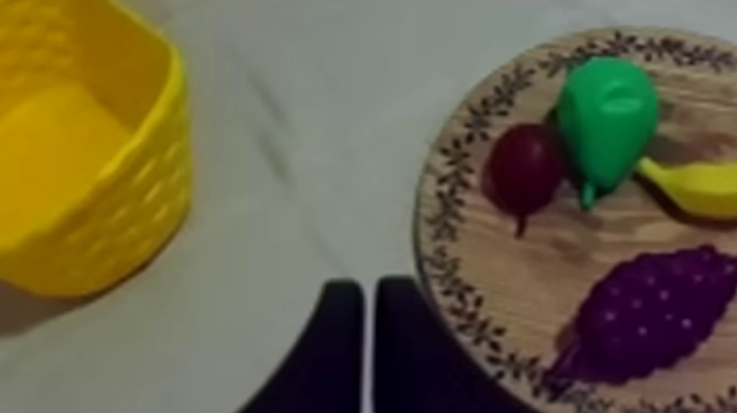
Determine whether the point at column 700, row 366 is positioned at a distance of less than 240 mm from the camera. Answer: No.
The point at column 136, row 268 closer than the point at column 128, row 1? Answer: Yes.
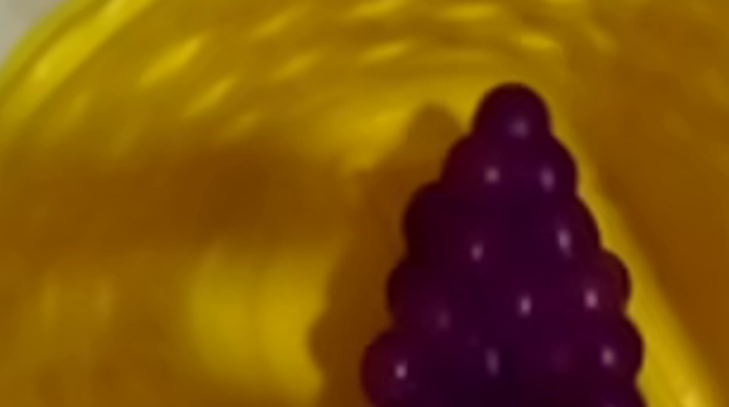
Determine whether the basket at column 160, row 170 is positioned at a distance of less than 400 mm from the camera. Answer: Yes.
